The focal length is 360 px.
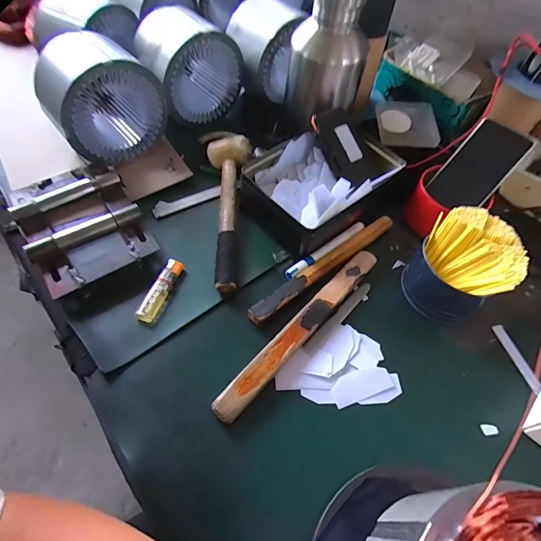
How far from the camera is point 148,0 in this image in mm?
668

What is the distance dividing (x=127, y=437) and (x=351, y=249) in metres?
0.347

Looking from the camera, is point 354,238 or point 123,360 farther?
point 354,238

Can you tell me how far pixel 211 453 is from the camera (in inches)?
14.29

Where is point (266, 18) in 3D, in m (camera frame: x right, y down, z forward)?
(-0.007, -0.483, 0.686)

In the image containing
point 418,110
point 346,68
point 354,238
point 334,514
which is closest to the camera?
point 334,514

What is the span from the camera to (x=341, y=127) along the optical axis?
544 millimetres

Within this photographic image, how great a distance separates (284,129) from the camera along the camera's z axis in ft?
2.065

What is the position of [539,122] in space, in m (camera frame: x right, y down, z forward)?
(0.452, -0.249, 0.614)

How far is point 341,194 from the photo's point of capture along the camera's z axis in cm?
49.5

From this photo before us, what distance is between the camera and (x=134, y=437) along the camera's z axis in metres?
0.352

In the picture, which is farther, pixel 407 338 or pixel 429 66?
pixel 429 66

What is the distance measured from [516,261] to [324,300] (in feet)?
0.700

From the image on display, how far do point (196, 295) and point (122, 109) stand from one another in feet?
1.116

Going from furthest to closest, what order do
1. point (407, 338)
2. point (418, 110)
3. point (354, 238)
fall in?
point (418, 110)
point (354, 238)
point (407, 338)

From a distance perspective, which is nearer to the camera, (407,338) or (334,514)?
(334,514)

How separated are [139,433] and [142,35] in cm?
56.9

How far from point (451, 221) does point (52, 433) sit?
4.091ft

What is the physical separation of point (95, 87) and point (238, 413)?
466 mm

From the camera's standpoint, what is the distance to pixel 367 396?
406mm

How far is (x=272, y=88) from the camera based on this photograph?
651mm

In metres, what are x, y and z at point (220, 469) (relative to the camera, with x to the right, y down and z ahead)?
(-0.049, 0.195, 0.362)

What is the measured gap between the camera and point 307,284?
462 mm
